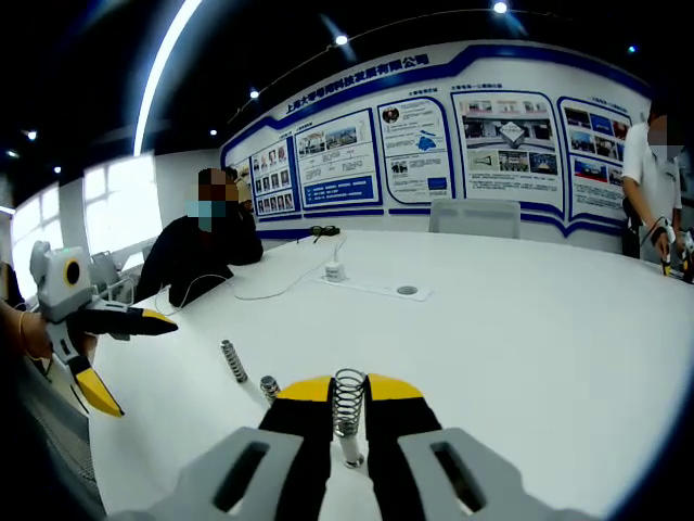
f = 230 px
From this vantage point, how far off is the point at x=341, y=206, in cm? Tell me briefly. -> 263 centimeters.
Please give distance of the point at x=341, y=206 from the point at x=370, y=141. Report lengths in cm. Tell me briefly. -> Estimated: 85 centimeters.
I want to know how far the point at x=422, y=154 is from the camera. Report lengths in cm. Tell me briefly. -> The depth is 187 centimeters.
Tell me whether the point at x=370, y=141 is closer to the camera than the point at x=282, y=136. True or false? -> true
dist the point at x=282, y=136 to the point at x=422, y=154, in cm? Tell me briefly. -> Looks like 204 centimeters.
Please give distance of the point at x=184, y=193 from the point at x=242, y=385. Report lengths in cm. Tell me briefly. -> Close to 492 centimeters.
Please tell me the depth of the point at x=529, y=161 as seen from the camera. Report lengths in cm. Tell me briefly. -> Depth: 131 centimeters.
